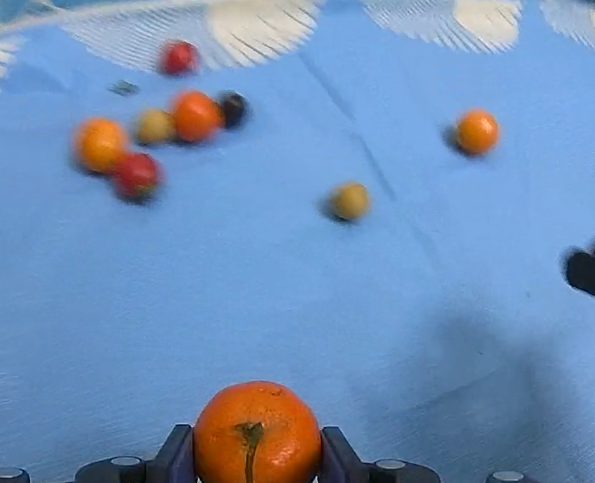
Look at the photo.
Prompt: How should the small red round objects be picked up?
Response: Grip them gently so they aren't squashed and don't roll away.

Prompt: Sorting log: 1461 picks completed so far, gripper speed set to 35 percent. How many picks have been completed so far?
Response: So far, 1461 picks have been completed.

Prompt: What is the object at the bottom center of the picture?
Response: An orange tangerine

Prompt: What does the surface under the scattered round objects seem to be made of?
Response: It seems to be made of fabric.

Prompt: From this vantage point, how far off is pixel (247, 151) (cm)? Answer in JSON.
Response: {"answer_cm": 39.4}

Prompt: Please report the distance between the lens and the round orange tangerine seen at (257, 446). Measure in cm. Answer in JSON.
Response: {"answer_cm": 12.0}

